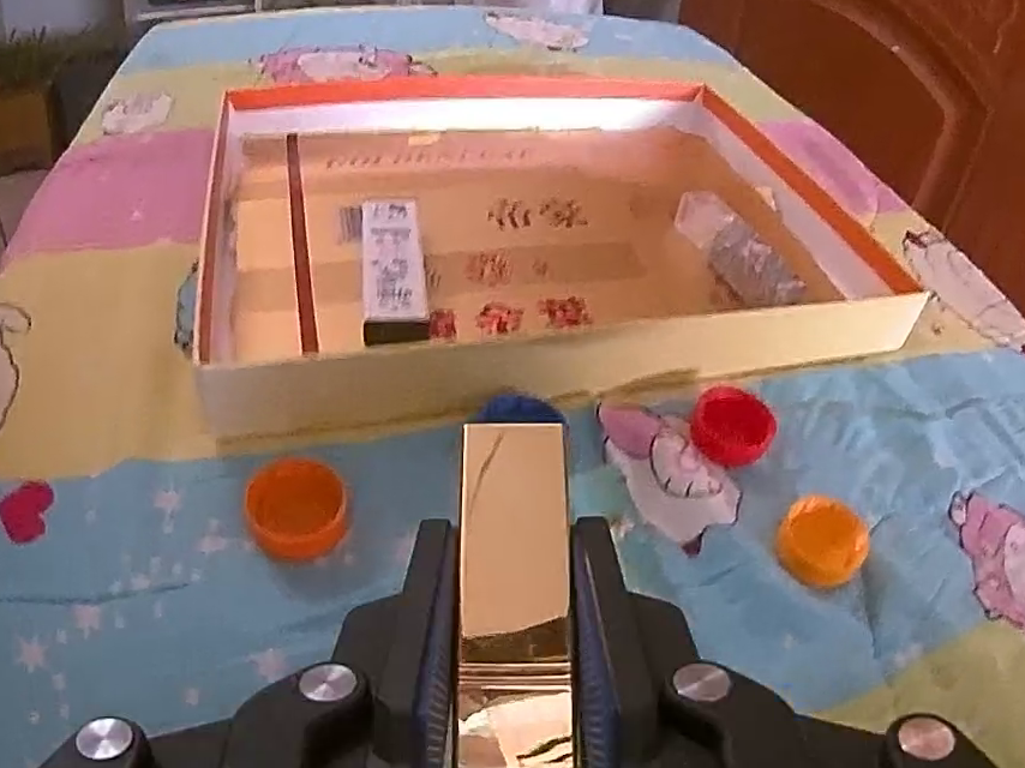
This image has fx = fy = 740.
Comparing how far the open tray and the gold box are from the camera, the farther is the open tray.
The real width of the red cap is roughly 3.1 centimeters.
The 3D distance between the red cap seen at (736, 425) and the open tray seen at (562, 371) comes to 6.7 centimeters.
